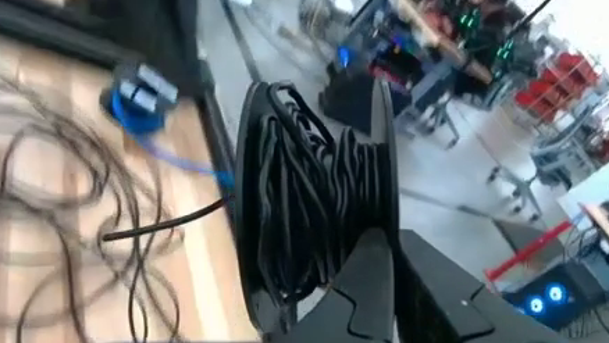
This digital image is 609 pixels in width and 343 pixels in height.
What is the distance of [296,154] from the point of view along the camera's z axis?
0.124 m

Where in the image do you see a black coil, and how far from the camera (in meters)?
[305, 197], 0.122 meters

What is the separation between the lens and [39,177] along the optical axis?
0.367 m

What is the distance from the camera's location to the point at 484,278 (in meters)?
2.627

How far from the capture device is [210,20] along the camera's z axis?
266.9 cm

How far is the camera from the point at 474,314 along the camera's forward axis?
0.061 m

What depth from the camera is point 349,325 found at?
60 mm

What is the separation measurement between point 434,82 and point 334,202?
127.06 inches

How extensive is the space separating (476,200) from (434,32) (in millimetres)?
1406

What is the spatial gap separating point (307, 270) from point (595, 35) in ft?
17.735

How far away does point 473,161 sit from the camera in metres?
4.064

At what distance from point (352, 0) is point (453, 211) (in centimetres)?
201.8

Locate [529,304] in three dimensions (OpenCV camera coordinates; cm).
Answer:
(121.0, 71.8, 229.3)

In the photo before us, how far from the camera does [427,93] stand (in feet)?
10.591

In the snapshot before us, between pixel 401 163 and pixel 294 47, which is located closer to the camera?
pixel 401 163

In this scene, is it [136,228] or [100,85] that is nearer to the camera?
[136,228]

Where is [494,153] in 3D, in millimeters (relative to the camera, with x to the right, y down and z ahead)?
(1950, -185, 4417)

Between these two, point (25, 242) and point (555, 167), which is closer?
point (25, 242)
